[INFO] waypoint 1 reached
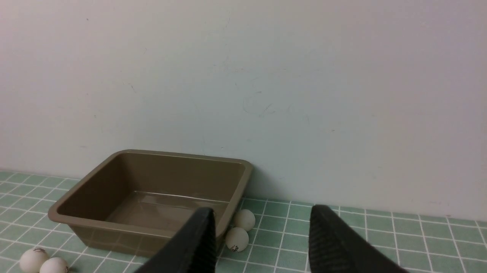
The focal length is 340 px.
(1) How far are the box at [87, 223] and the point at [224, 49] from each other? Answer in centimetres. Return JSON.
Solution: {"answer_cm": 36}
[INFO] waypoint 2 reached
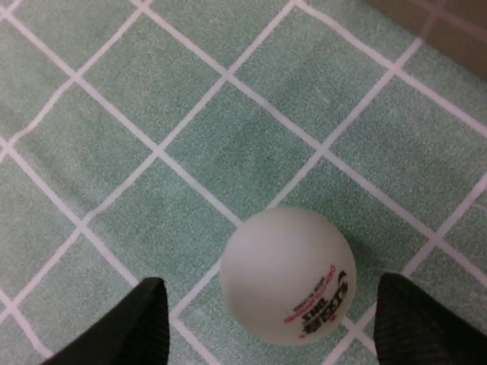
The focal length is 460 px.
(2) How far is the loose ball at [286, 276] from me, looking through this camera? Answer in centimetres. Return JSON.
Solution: {"answer_cm": 12}
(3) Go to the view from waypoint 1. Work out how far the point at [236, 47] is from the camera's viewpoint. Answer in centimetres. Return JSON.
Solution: {"answer_cm": 57}
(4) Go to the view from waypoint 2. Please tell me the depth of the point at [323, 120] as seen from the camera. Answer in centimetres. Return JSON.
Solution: {"answer_cm": 17}
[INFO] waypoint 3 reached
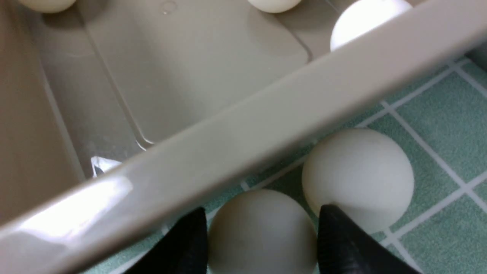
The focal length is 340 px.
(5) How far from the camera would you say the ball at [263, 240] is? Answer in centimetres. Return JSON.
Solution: {"answer_cm": 10}
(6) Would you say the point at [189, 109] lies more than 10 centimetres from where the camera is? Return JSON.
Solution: {"answer": true}
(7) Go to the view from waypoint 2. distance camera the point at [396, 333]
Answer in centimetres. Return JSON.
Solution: {"answer_cm": 10}
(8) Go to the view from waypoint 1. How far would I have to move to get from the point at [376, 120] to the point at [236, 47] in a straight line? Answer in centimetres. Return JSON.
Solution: {"answer_cm": 26}
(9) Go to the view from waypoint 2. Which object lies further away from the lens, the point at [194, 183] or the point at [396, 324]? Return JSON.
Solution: {"answer": "point at [194, 183]"}
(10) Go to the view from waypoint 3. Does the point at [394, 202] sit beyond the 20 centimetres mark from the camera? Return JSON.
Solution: {"answer": false}
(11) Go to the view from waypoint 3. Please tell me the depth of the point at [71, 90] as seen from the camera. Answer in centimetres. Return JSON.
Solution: {"answer_cm": 18}
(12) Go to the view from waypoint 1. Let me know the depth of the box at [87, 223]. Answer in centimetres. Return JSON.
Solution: {"answer_cm": 55}
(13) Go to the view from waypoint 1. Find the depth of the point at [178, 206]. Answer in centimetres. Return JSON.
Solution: {"answer_cm": 71}
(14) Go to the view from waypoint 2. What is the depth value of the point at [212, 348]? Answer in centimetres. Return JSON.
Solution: {"answer_cm": 16}
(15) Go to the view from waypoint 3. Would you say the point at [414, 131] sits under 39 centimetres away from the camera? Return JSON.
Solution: {"answer": true}
